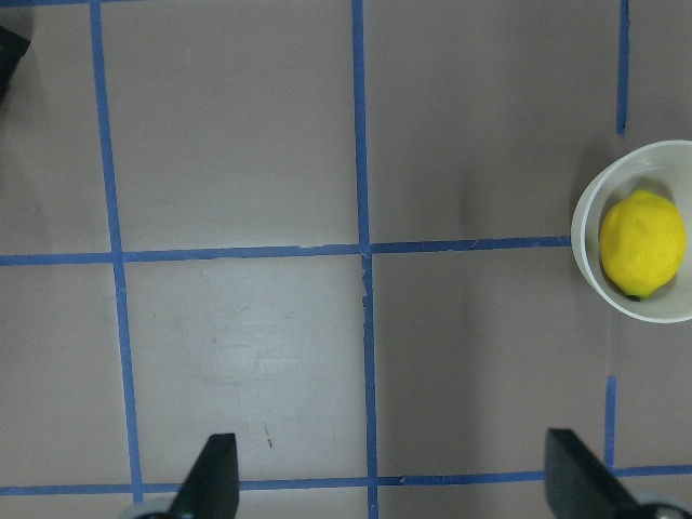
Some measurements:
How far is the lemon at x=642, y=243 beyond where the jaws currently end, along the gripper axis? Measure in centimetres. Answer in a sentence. For the fingertips to be even with the lemon at x=642, y=243, the arm must advance 27.1 cm.
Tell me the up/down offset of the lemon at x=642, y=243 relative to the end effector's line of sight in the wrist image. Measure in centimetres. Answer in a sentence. The up/down offset of the lemon at x=642, y=243 from the tool axis, in the gripper's own frame, is 4.2 cm up.
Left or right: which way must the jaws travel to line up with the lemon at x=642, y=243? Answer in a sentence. In the photo, the lemon at x=642, y=243 is found to the right of the gripper.
